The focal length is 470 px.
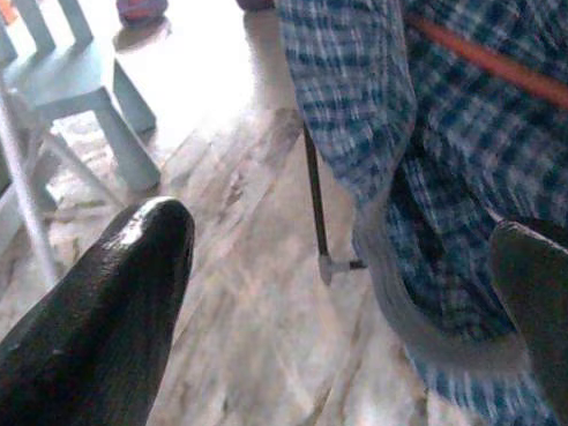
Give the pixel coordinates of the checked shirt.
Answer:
(486, 146)

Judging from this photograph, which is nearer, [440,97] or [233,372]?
[440,97]

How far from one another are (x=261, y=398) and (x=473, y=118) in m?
0.658

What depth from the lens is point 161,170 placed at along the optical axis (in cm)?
110.5

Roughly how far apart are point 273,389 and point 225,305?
0.179 meters

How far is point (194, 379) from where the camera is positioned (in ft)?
2.566

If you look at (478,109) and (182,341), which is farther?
(182,341)

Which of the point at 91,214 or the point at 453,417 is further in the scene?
the point at 91,214

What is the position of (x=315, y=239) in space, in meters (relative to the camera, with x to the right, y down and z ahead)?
(0.062, 0.051, 0.912)

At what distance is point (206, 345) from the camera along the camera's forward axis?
0.814 metres

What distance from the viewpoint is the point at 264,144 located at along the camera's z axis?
110.3 centimetres

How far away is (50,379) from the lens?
0.057 metres

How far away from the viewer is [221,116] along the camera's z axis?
1.198m

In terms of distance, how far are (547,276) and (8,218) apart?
0.636 meters

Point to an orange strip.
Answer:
(509, 76)

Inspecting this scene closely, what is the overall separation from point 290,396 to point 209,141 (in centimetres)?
64.1

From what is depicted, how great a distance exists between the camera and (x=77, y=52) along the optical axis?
3.429ft

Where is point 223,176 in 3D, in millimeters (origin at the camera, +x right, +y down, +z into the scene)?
(-135, -83, 1060)

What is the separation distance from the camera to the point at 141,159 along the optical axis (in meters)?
1.066
